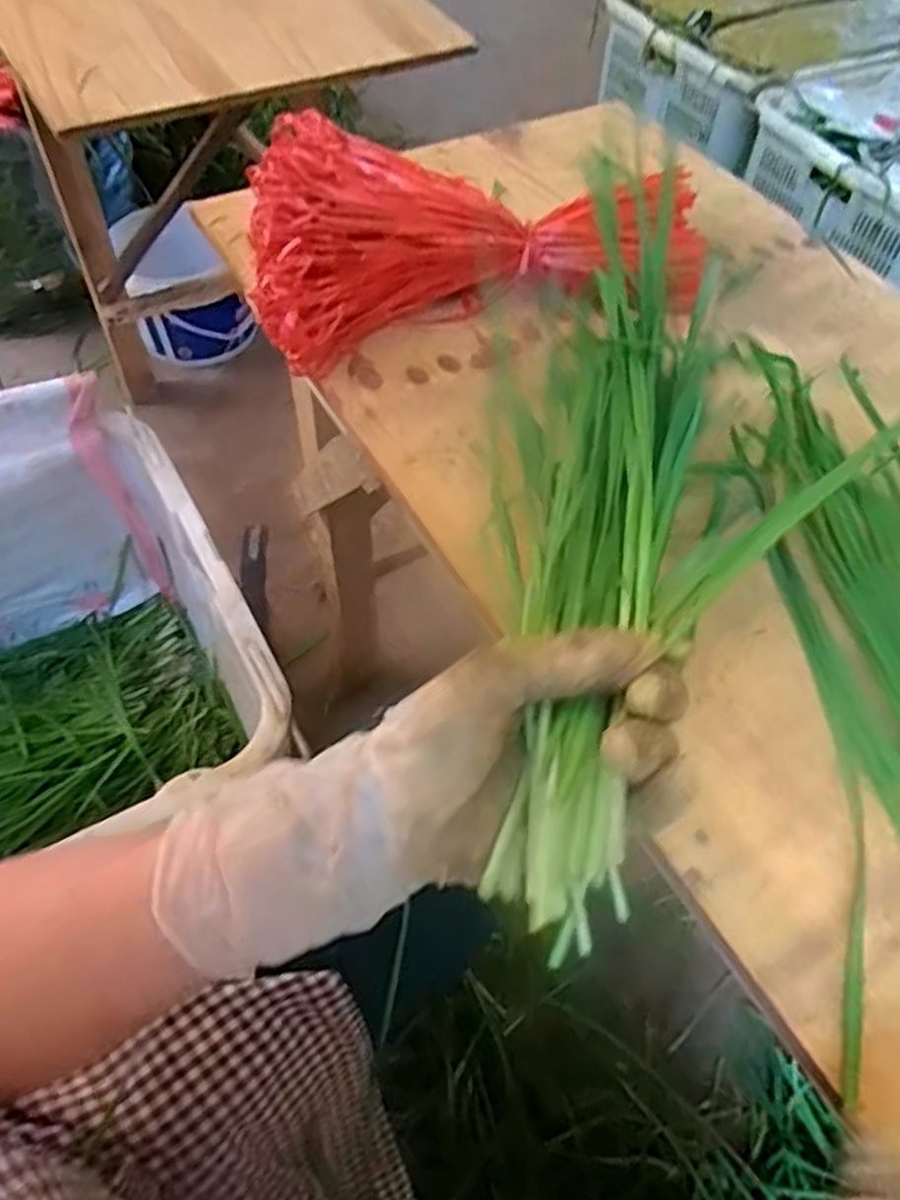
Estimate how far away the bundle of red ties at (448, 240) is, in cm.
58.0
